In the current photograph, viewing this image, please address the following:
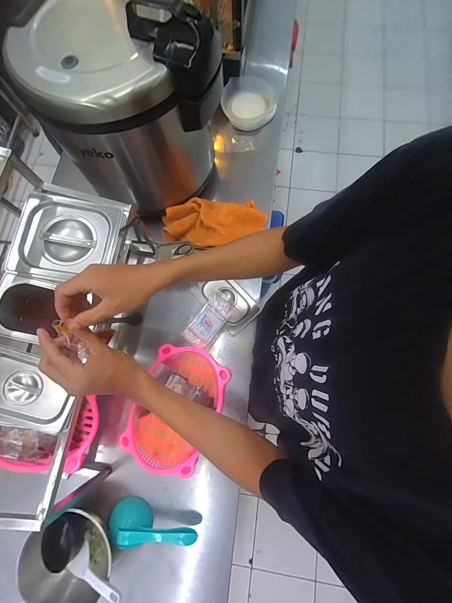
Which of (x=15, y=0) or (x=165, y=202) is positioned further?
(x=15, y=0)

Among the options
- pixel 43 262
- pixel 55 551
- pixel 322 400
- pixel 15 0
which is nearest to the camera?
pixel 322 400

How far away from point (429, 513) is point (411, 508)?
0.011 m

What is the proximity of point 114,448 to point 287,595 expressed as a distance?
1.316 metres

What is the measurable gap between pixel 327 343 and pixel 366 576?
0.196m

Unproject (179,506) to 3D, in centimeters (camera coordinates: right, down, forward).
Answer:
(-11.0, 48.6, 64.0)

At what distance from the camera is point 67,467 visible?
1.834ft

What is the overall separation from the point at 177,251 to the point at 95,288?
1.249ft

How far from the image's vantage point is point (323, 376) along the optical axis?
0.977 ft

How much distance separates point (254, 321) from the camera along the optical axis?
72.0 centimetres

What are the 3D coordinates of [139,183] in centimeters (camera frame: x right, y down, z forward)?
(-22.7, -31.2, 71.2)

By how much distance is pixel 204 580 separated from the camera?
58.6cm

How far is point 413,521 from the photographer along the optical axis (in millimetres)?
193

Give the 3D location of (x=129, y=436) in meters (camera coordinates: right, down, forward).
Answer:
(-0.225, 0.315, 0.628)

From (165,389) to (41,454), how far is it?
1.364 feet

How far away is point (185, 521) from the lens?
639 mm

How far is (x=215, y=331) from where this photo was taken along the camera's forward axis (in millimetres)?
697

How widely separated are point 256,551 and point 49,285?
1587 millimetres

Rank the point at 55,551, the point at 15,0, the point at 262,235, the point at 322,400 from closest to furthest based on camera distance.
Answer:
the point at 322,400, the point at 262,235, the point at 55,551, the point at 15,0

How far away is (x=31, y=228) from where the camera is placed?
1.658 ft

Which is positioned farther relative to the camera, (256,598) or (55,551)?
(256,598)

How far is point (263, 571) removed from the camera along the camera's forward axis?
131.1 cm

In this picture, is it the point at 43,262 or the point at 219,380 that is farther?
the point at 219,380
